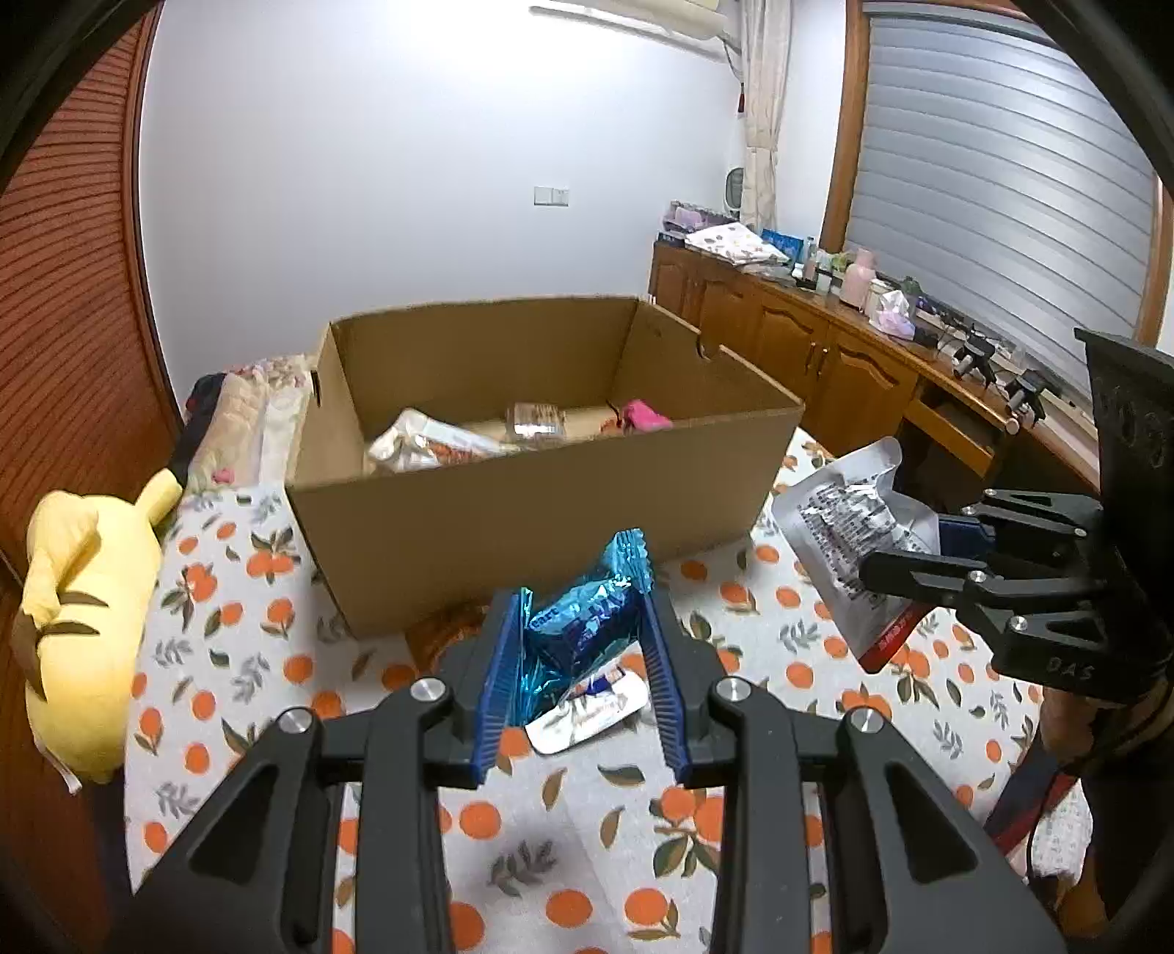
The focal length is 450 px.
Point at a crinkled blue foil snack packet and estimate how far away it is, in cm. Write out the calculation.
Pixel: (593, 617)
Edge pixels: (551, 599), (605, 660)
Apparent size = sqrt((605 - 551)**2 + (660 - 599)**2) = 81 px
Actual size ~ 2.2 cm
Depth = focal length * actual size / apparent size = 450 * 2.2 / 81 = 12.2 cm
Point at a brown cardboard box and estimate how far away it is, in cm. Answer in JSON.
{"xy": [401, 548], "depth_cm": 20.6}
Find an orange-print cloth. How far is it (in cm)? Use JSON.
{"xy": [580, 849], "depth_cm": 16.3}
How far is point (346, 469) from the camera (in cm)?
28.7
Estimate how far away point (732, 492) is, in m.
0.296
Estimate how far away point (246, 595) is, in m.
0.246
